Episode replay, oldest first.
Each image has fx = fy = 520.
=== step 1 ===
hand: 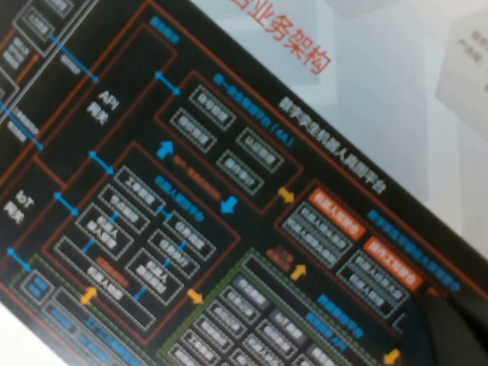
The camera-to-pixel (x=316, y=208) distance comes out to 131 millimeters.
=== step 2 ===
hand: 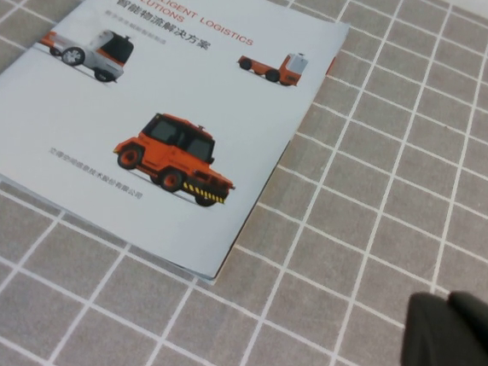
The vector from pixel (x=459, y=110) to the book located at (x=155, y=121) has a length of 272 millimeters.
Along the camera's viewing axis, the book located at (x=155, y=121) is 390 millimeters out.
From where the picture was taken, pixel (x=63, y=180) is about 345 millimeters away.
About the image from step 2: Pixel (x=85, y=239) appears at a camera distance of 326 millimeters.
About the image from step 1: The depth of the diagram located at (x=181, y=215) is 136 millimeters.
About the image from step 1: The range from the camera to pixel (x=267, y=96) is 133 millimeters.
